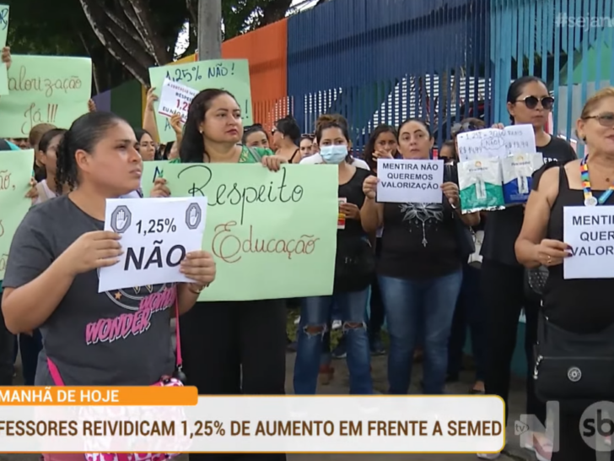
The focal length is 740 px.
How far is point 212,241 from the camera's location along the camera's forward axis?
3525 mm

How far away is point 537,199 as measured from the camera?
10.5 feet

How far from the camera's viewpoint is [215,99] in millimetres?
3482

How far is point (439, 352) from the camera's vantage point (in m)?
4.58

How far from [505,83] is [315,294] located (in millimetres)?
3261

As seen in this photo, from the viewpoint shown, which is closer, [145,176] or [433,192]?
[145,176]

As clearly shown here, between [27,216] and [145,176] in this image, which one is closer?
[27,216]

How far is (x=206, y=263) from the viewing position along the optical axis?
7.92ft

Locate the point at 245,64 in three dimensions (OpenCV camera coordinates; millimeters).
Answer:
(-494, -1336, 5974)

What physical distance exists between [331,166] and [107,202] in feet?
5.50

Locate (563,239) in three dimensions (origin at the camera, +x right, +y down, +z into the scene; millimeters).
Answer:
(1028, 36, 3059)

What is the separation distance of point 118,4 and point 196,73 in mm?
11493

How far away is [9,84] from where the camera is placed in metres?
5.69

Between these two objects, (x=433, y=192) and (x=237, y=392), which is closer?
(x=237, y=392)

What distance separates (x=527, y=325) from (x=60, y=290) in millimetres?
3268

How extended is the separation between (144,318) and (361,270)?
250 cm

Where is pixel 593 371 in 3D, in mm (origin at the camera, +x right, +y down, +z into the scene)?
(1115, 552, 2982)

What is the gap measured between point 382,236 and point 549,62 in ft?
6.90

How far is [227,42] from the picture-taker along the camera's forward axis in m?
12.9

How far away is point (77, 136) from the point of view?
2.37 metres

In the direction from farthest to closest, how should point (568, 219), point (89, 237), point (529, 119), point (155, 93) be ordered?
point (155, 93) → point (529, 119) → point (568, 219) → point (89, 237)

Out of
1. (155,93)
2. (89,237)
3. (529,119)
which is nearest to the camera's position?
(89,237)

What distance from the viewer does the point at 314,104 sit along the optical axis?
961 centimetres
